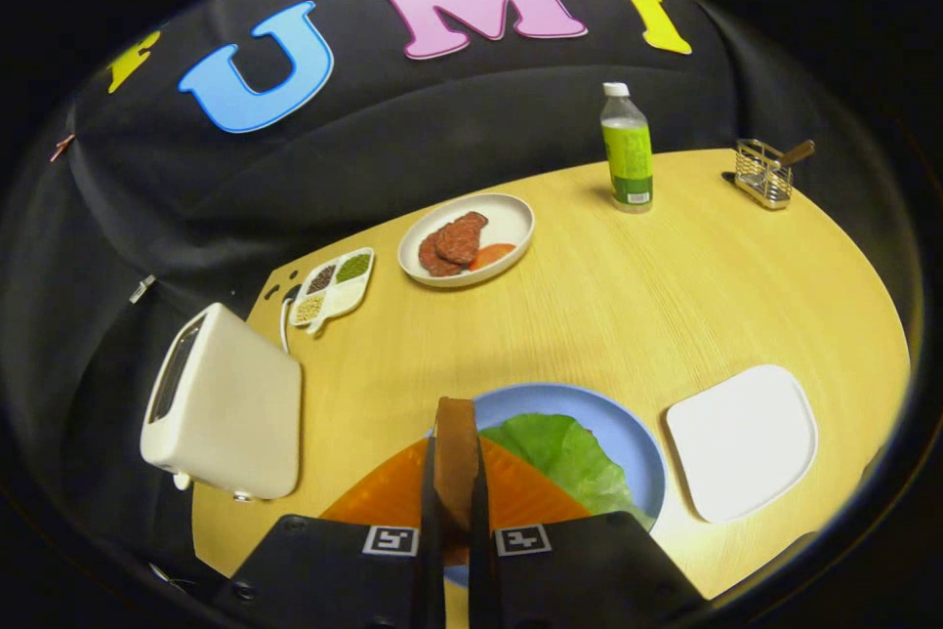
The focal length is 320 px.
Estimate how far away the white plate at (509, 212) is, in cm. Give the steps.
True span ≈ 20.9 cm
Edge pixels: (399, 263), (534, 218)
Apparent span = √((534 - 399)² + (263 - 218)²) = 142 px
Depth = focal length × true span / apparent span = 320 × 20.9 / 142 = 47.1 cm
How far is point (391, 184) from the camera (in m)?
0.58
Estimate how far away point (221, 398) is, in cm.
23.3
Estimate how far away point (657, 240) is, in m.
0.34
